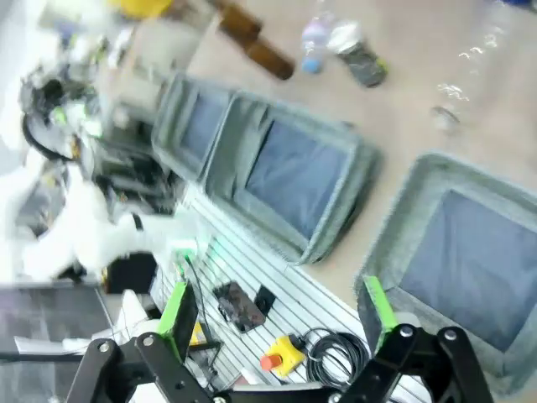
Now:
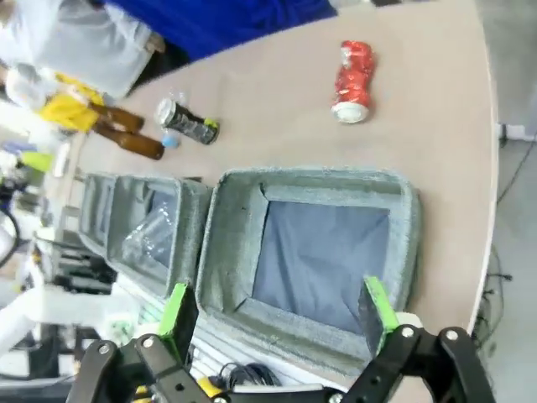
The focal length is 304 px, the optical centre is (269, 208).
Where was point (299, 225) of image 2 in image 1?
[475, 228]
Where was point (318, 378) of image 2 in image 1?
hidden
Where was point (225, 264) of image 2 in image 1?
[384, 246]
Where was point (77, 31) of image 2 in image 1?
out of view
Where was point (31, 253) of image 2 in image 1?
[71, 145]
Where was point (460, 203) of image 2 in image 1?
out of view
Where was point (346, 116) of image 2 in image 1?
out of view
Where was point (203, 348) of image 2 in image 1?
[285, 300]
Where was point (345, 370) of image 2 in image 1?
[497, 390]
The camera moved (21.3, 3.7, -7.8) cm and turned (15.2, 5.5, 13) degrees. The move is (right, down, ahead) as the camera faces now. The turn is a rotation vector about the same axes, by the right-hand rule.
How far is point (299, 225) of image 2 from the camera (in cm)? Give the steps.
Same point in image 1: (475, 228)
Lens distortion: too large to triangulate
Depth by eye ≈ 44.1 cm
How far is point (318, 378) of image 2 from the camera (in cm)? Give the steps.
Same point in image 1: hidden, so can't triangulate
Depth by eye ≈ 50.7 cm
